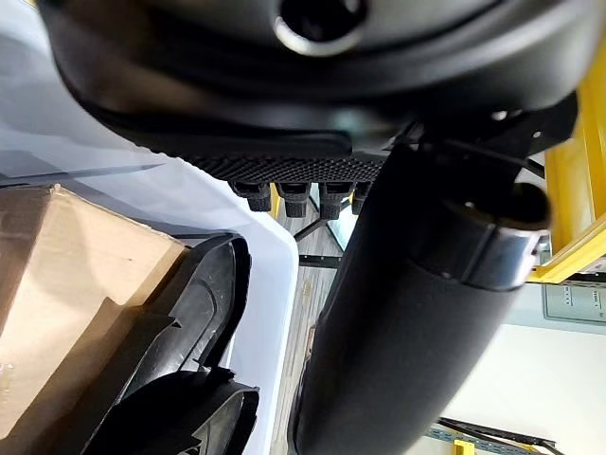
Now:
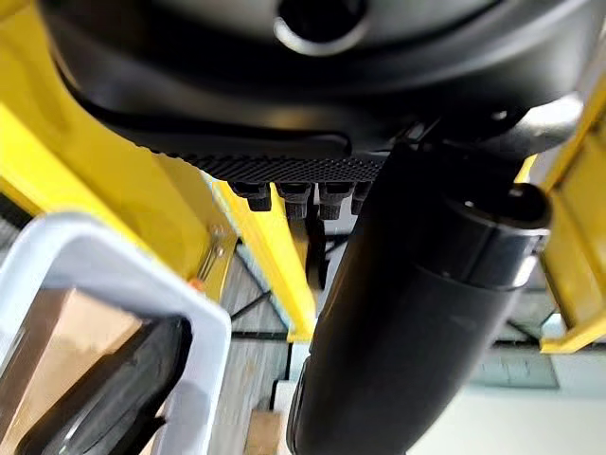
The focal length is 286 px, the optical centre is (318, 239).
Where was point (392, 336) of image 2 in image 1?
on the gripper
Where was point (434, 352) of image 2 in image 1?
on the gripper
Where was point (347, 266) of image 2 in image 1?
on the gripper
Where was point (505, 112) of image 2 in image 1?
on the gripper
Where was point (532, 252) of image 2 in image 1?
on the gripper
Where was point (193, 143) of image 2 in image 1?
on the gripper
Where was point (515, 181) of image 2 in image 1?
on the gripper
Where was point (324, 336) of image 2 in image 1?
on the gripper
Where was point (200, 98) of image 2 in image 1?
on the gripper
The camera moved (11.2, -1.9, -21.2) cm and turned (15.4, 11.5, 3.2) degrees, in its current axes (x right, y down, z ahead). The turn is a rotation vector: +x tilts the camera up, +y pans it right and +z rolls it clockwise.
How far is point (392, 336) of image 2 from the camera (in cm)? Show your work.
Same point in image 1: it moves with the camera, so can't triangulate
Depth ≈ 6.5 cm
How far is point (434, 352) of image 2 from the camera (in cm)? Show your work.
Same point in image 1: it moves with the camera, so can't triangulate
Depth ≈ 6.4 cm
